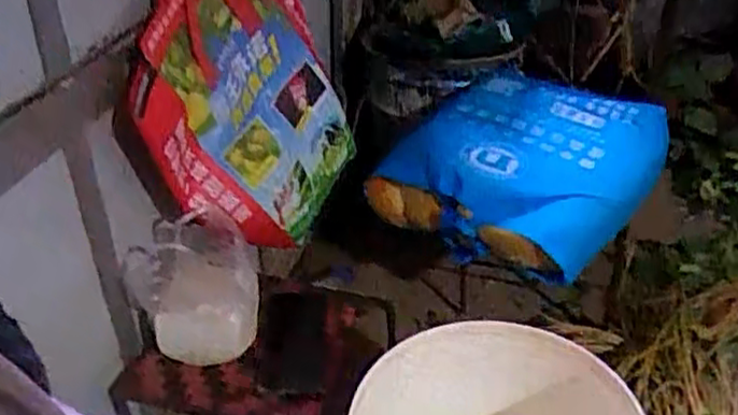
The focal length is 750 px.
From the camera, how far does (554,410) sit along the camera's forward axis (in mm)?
783

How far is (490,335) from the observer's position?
2.510ft

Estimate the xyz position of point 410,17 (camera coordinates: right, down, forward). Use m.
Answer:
(0.067, -0.306, 1.213)

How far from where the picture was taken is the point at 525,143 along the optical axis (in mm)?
1043

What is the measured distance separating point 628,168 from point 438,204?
0.25 m

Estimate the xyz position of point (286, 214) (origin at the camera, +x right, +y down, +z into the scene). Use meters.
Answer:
(-0.094, 0.008, 0.863)

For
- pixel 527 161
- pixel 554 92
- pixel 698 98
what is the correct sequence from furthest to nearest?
pixel 698 98, pixel 554 92, pixel 527 161

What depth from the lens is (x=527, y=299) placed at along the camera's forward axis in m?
1.22

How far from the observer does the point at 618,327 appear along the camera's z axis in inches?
44.78

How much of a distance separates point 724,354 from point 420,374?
54.7 centimetres

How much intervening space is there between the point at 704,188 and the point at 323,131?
80.9 centimetres

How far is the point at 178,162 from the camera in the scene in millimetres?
755

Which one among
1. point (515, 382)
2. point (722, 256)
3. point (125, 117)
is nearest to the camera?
point (125, 117)

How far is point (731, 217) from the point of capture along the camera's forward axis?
1.34 m

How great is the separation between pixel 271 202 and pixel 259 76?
0.458 ft

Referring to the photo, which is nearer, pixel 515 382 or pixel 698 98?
pixel 515 382

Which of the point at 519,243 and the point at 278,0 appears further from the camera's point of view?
the point at 519,243

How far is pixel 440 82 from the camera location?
1230 millimetres

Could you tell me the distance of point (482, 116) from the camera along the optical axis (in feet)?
3.59

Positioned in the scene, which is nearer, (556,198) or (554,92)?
(556,198)

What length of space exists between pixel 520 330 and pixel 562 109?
0.46 meters

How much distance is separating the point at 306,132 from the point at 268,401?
0.31 metres

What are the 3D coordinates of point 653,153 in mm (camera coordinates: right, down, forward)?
(375, -72, 994)
